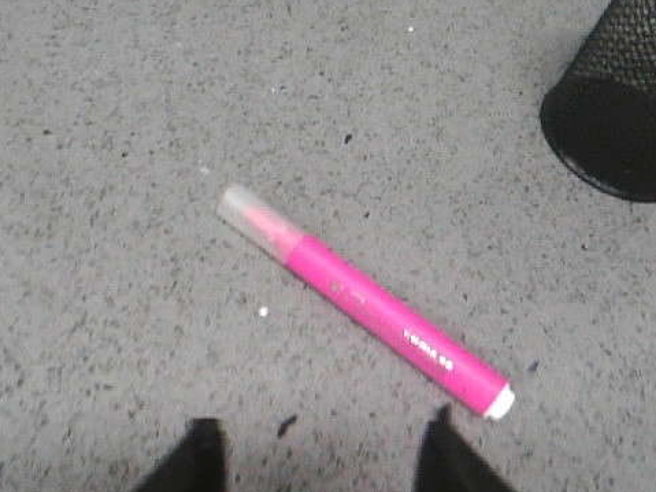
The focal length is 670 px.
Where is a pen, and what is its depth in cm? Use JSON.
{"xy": [363, 302], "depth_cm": 24.9}
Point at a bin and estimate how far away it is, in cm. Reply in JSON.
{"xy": [651, 89], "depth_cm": 28.6}
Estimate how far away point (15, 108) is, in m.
0.279
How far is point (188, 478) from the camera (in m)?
0.089
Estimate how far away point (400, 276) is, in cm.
27.5
